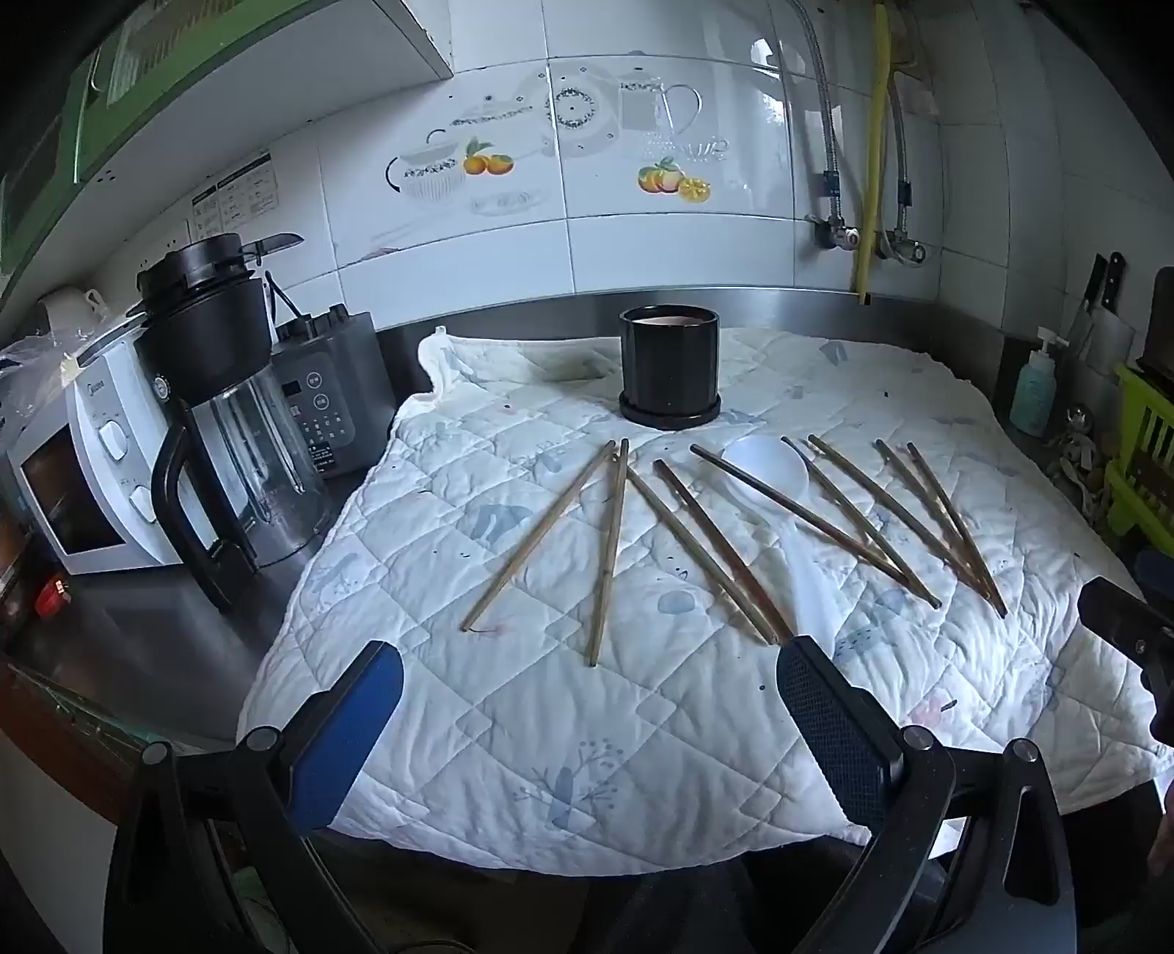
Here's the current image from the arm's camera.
How wide is the black cylindrical holder at column 666, row 343 where the fingers would close on it, in mm? Tell me briefly. Approximately 99 mm.
What depth does the camera see the white quilted cloth at, in mm? Tell me briefly. It's about 204 mm away.
Where along the depth axis is the black cylindrical holder at column 666, row 343, counting from the camera, in mm? Tell me briefly. Depth: 410 mm.
distance from camera to the blender jug at column 234, row 435, in mm? Tell me briefly. That's 301 mm.
